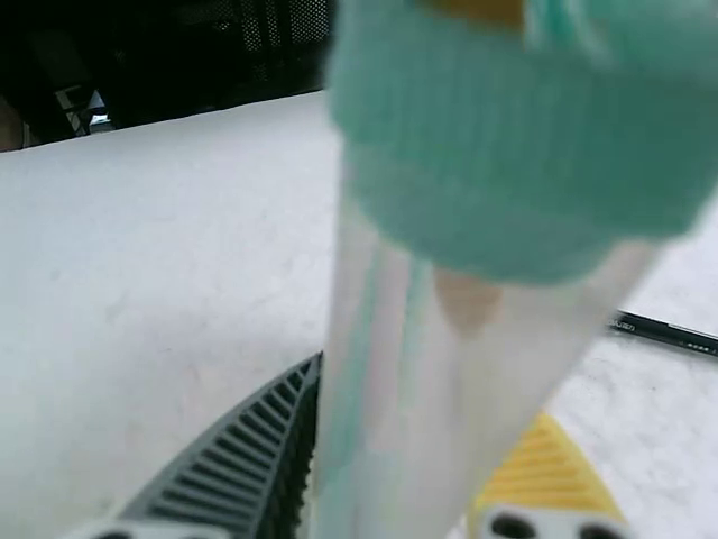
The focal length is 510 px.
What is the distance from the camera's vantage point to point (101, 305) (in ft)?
0.961

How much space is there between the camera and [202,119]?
1.426ft

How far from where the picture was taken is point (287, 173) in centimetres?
37.9

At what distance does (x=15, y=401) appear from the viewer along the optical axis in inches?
9.87

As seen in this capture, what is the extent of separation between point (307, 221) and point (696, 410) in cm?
24.1

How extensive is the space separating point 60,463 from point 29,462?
1.5 centimetres

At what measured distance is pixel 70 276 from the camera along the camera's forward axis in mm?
310

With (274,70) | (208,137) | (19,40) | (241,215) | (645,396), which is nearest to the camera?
(645,396)

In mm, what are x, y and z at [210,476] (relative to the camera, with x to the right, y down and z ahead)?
(-26, 36, 88)

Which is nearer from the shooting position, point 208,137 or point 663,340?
point 663,340

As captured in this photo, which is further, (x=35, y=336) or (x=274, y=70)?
(x=274, y=70)

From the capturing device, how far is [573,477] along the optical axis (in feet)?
0.297

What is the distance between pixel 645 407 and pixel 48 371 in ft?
0.979

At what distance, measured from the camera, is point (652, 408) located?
0.242m

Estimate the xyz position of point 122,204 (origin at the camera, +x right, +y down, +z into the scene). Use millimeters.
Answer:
(-167, -46, 357)

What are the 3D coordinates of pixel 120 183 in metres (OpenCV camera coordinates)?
(-0.176, -0.064, 0.374)

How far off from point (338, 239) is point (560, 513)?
26.1 centimetres

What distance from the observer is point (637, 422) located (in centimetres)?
23.7

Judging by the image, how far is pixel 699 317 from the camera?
28.0 cm

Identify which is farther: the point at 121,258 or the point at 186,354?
the point at 121,258

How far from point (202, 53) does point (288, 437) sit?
53.3 cm

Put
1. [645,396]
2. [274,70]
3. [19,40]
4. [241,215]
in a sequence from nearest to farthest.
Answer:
1. [645,396]
2. [241,215]
3. [274,70]
4. [19,40]

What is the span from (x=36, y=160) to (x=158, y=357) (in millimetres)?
236
